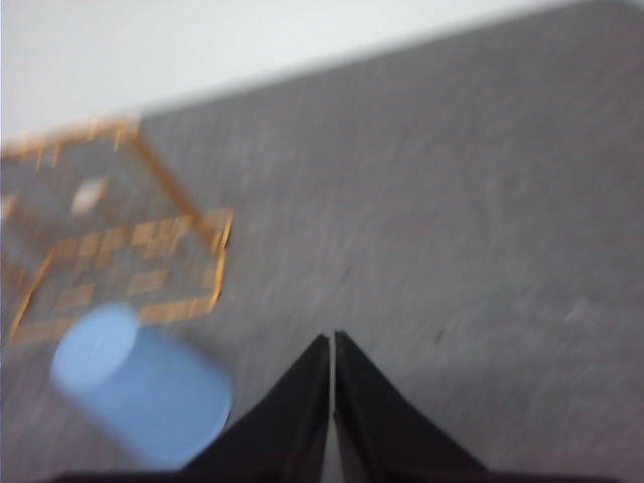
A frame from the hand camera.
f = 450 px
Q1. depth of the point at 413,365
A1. About 33.7 centimetres

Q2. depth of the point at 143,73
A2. About 73.1 centimetres

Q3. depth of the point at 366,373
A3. About 10.0 centimetres

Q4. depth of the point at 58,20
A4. About 67.3 centimetres

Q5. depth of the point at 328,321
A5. About 38.2 centimetres

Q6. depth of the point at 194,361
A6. About 33.9 centimetres

